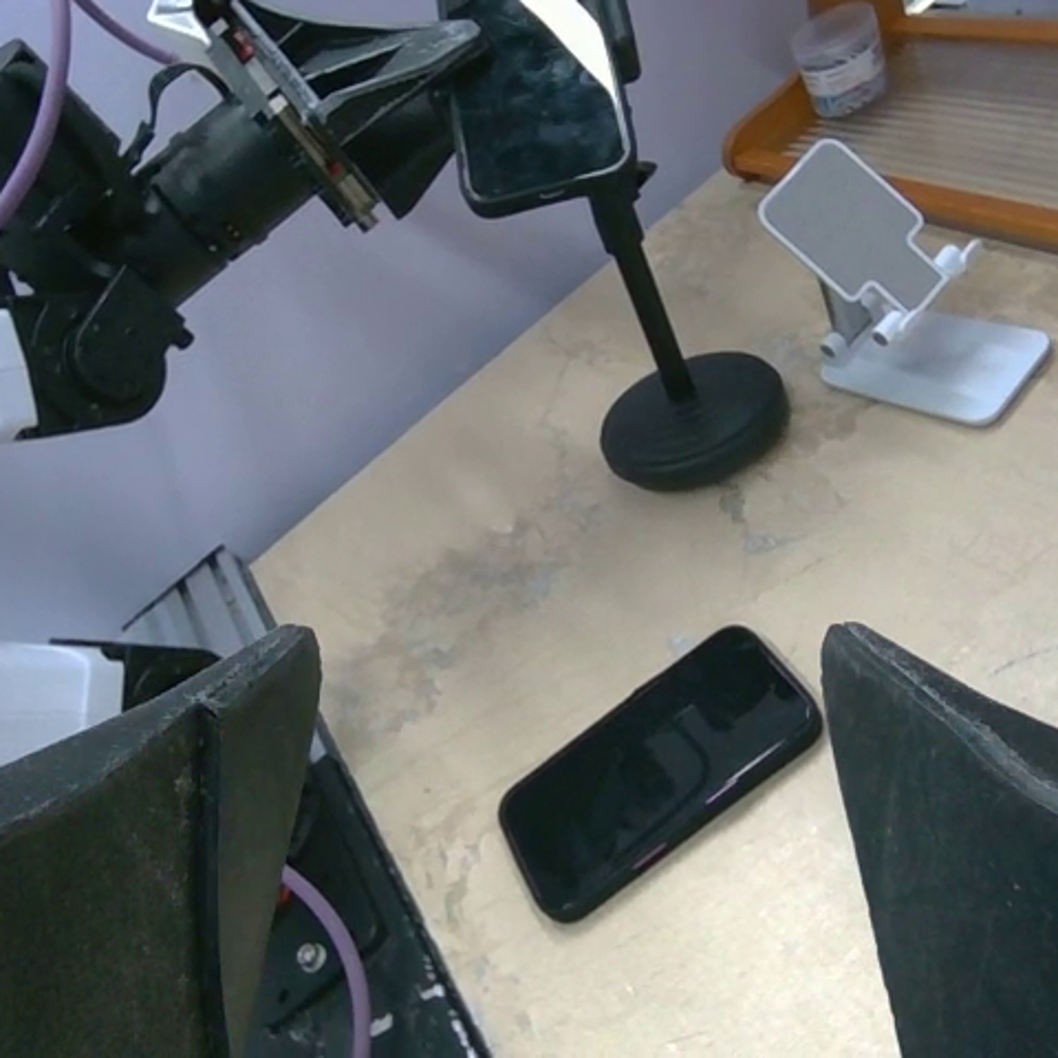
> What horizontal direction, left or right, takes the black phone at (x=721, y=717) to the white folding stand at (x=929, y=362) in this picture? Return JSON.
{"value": "right"}
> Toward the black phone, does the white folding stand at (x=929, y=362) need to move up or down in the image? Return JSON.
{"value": "down"}
